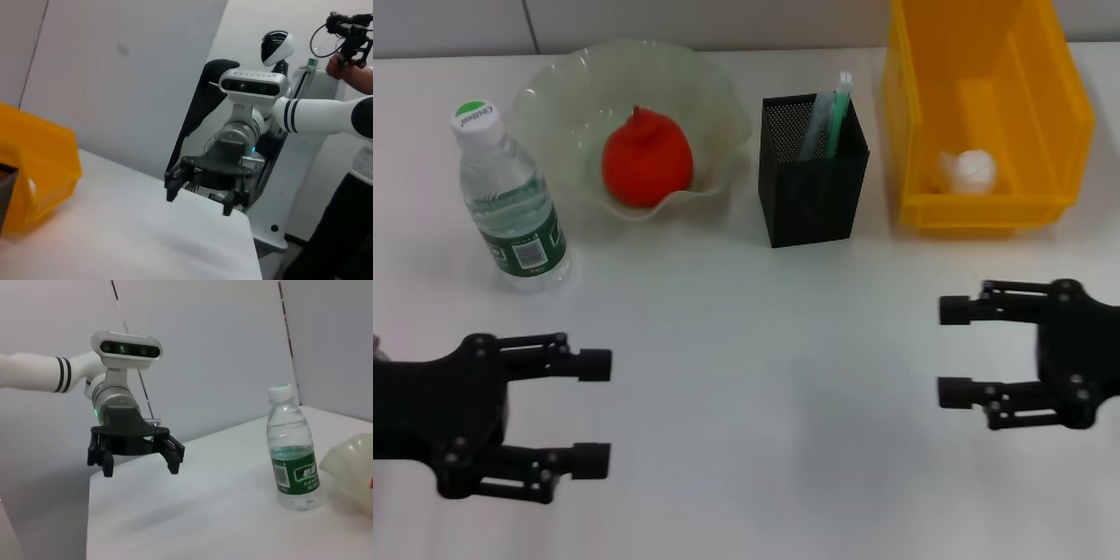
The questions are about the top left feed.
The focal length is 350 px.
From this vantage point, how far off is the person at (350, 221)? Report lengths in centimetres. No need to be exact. Roughly 119 centimetres
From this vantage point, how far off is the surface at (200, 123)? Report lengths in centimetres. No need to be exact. Roughly 243 centimetres
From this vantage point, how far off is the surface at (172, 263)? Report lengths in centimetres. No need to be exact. Roughly 51 centimetres
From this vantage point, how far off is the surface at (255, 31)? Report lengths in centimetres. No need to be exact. Roughly 246 centimetres
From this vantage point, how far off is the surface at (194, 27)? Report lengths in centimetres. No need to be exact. Roughly 83 centimetres
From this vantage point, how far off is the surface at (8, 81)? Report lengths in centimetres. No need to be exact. Roughly 78 centimetres
